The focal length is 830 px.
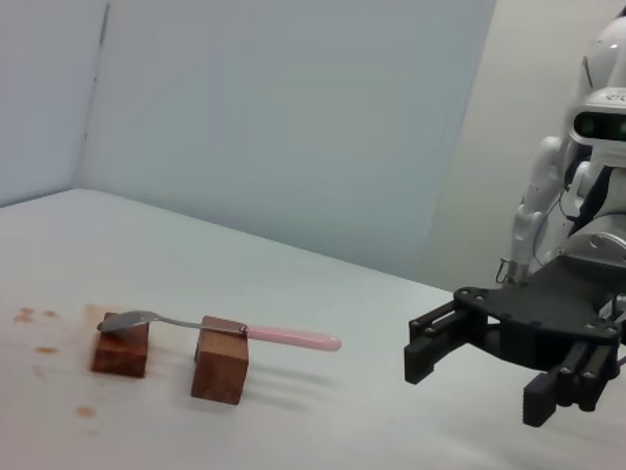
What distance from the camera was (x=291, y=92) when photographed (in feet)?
2.917

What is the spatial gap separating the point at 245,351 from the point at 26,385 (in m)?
0.123

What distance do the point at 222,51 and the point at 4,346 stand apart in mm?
481

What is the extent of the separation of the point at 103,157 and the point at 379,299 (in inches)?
14.21

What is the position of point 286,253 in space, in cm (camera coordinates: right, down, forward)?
(-2.8, 1.9, 86.4)

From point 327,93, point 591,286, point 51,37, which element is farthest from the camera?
point 327,93

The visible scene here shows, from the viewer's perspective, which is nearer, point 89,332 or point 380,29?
point 89,332

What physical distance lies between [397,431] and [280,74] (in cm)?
48.0

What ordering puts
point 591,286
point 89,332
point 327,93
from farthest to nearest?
point 327,93, point 89,332, point 591,286

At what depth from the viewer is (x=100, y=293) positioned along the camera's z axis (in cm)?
62.1

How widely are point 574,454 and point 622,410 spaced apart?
0.124 metres

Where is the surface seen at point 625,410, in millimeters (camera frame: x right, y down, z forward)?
(237, 134, 653)

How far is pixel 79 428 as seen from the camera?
1.395ft

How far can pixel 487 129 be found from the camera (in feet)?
8.213

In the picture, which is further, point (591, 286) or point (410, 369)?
point (591, 286)

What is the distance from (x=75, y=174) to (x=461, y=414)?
1.777ft

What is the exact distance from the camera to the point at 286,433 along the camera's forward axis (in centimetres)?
47.5

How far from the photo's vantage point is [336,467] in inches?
17.81

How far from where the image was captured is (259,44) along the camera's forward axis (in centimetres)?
88.2

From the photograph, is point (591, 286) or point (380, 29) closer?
point (591, 286)

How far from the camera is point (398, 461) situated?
0.477 metres

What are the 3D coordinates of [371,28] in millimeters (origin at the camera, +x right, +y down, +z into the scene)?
(60, -216, 868)

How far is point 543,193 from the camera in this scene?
2260mm
